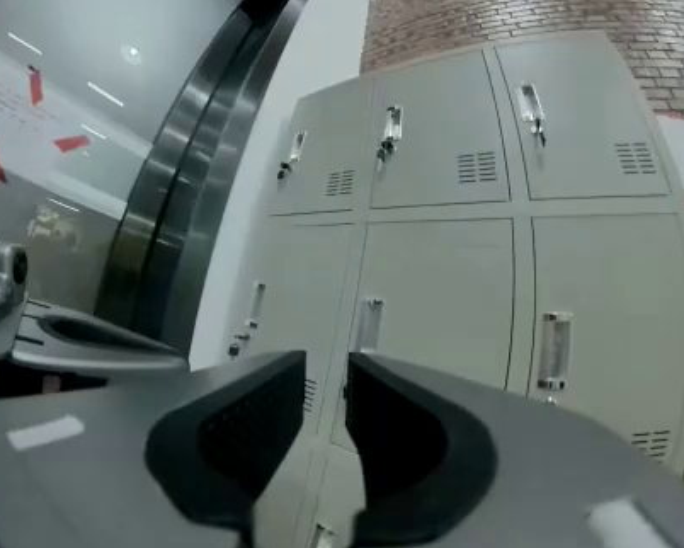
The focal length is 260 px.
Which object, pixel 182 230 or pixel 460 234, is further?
pixel 182 230

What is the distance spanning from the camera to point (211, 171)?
525 mm

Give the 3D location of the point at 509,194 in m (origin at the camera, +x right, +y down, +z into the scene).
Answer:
(0.281, -0.122, 0.371)

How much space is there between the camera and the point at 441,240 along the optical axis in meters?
0.416

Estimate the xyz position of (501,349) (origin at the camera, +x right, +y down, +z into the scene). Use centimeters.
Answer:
(22.8, 11.6, 34.3)

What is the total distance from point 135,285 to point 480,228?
0.794m

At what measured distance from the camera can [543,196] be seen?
0.341 meters

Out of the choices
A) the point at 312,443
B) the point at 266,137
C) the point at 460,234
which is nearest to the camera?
the point at 460,234

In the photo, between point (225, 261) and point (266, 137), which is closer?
point (225, 261)

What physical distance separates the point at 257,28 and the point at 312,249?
910 mm

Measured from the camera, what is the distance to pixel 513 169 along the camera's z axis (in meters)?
0.371

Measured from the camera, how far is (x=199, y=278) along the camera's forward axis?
21.04 inches

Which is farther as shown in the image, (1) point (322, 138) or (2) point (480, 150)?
(1) point (322, 138)

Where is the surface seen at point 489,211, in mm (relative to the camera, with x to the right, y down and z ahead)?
(244, -95, 383)

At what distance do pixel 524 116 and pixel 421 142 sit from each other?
212 mm

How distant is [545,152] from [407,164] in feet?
0.846

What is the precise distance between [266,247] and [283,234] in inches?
2.34

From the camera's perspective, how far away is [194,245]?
518 mm

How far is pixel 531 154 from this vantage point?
0.357 meters

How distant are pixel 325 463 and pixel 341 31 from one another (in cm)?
167.3

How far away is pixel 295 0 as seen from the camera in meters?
0.641

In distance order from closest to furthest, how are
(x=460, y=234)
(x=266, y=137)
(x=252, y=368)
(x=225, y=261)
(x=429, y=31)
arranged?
(x=252, y=368) → (x=460, y=234) → (x=225, y=261) → (x=266, y=137) → (x=429, y=31)

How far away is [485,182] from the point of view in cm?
39.4
